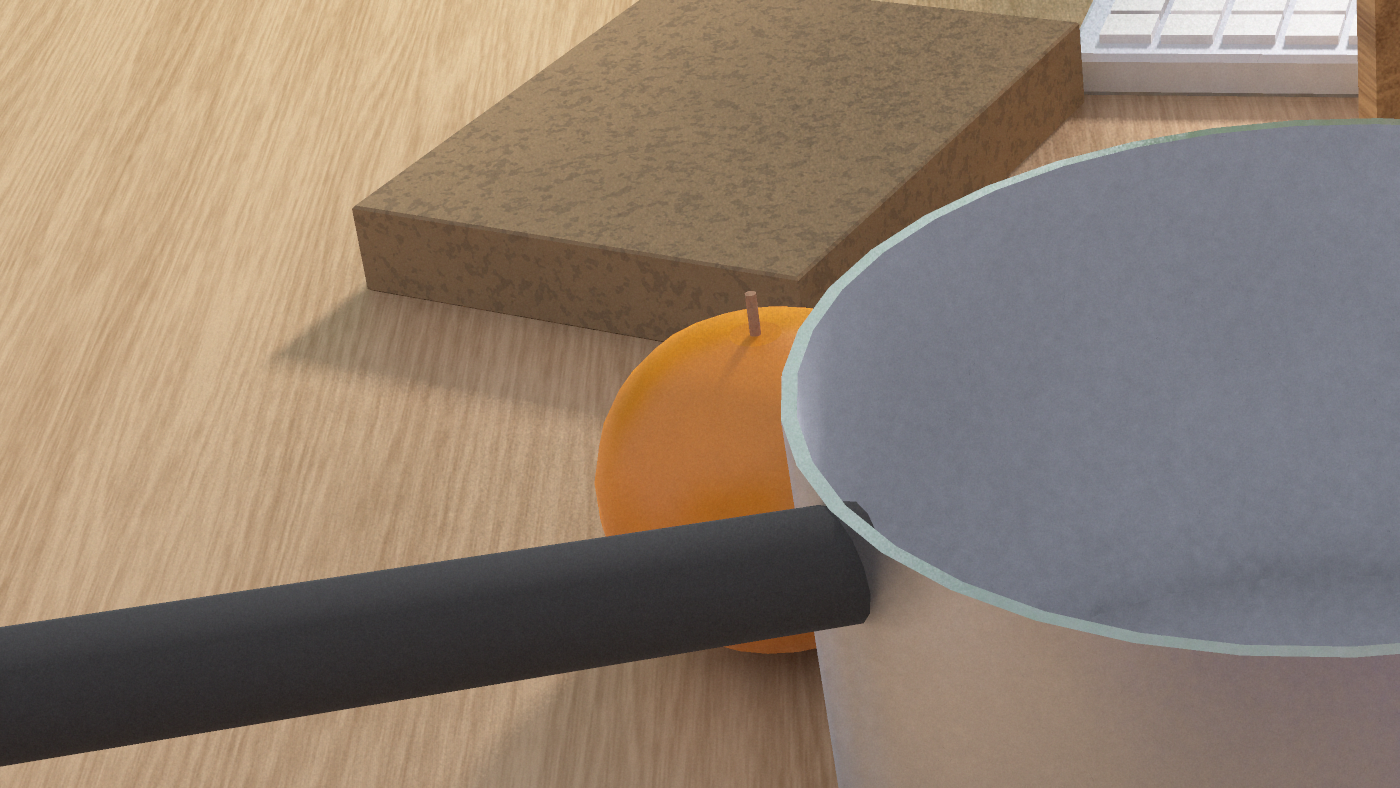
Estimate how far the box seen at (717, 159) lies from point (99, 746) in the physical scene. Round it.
around 0.42 meters
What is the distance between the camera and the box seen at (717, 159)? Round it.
around 0.88 meters
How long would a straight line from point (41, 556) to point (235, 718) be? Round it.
around 0.31 meters
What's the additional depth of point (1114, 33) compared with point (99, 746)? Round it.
around 0.46 meters
